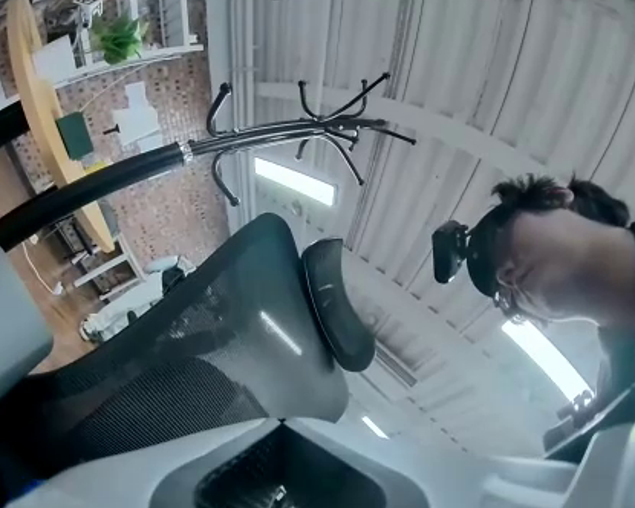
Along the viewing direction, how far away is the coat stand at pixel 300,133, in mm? 580 mm.
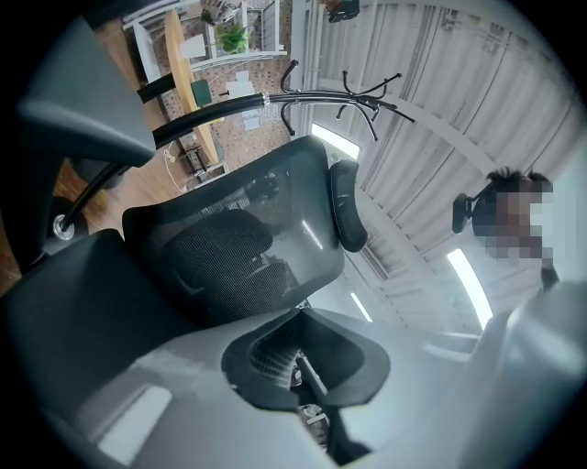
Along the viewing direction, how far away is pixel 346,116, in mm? 1763 mm.
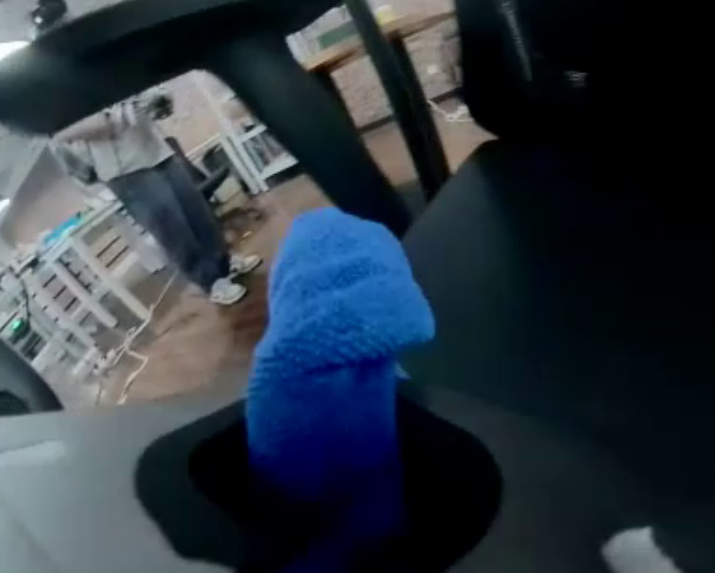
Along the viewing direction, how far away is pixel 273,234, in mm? 1754 mm.
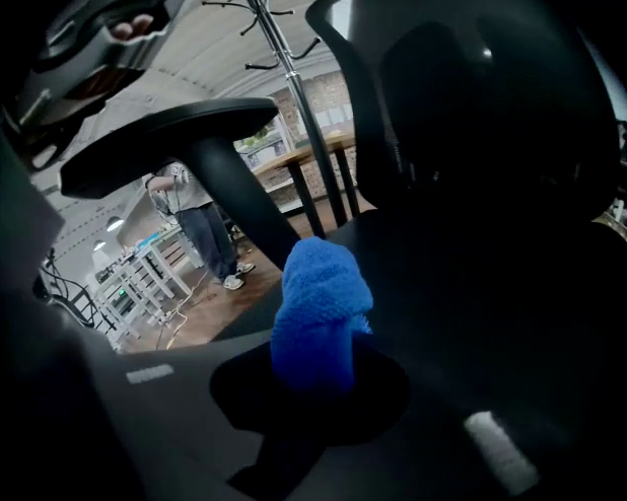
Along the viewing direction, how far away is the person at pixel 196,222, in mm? 1003 mm.
